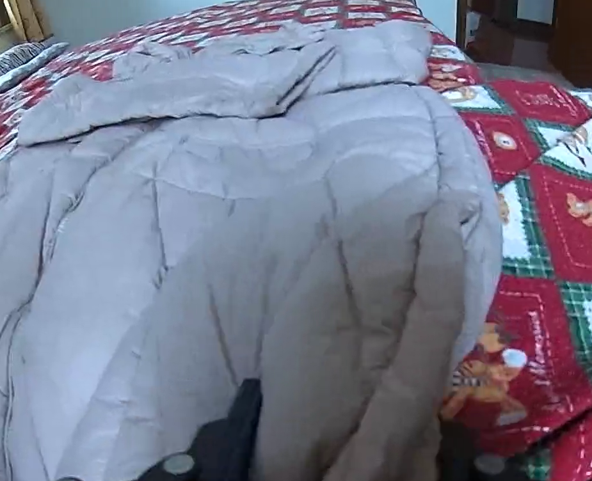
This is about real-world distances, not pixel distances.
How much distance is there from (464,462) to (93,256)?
0.196 metres

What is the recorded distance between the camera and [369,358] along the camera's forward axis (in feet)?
0.308

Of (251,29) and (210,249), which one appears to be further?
(251,29)

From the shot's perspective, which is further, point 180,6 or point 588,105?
point 180,6

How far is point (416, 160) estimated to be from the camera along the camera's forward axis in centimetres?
16.8

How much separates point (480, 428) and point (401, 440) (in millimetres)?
51

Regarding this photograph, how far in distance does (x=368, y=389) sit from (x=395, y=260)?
39 mm

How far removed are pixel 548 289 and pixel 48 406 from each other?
0.232 m

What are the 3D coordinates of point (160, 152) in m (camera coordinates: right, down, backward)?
(-0.094, -0.062, -0.256)

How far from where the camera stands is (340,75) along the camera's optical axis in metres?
0.314

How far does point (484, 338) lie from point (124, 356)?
144mm

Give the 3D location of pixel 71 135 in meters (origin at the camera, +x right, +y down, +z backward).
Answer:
(-0.237, -0.116, -0.355)

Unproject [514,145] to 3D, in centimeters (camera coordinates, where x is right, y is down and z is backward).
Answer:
(14.5, -6.9, -23.0)

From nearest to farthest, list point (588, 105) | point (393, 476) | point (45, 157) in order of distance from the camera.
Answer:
1. point (393, 476)
2. point (588, 105)
3. point (45, 157)

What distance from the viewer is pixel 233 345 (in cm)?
13.0

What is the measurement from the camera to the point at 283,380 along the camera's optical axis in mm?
96

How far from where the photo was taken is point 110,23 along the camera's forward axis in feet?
6.780

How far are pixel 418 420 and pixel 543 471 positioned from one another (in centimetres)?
5.7

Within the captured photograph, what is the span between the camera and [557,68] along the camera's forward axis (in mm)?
2061

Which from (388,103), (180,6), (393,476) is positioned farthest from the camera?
(180,6)

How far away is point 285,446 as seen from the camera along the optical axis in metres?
0.084

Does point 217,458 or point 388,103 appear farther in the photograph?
point 388,103

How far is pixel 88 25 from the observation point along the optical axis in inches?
80.93
